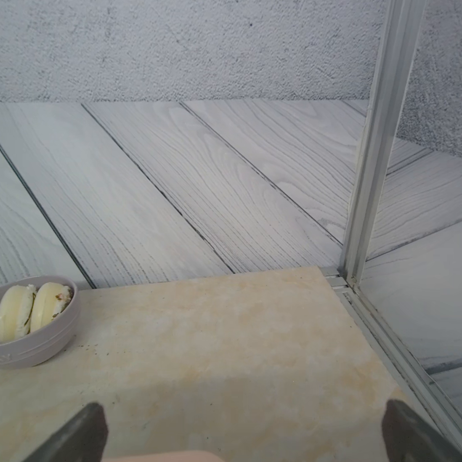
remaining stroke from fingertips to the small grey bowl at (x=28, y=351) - 143 mm.
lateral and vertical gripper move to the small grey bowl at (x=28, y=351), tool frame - Left: 219 mm, then down: 126 mm.
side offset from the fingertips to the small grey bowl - Left: 219 mm.
